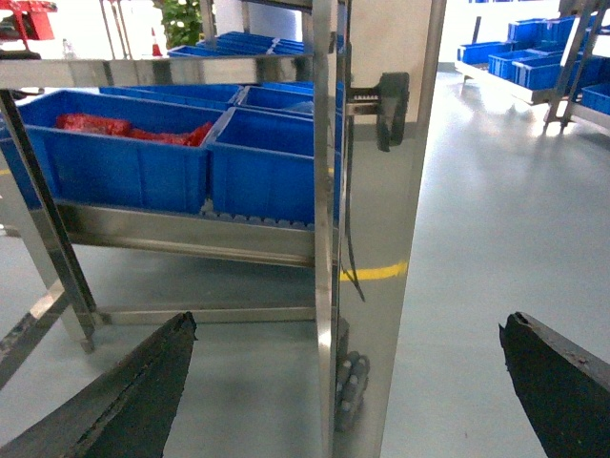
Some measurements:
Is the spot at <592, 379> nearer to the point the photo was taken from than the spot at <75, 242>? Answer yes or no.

Yes

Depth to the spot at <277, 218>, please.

Roughly 0.943 m

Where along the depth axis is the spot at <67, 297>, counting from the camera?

Roughly 0.822 m

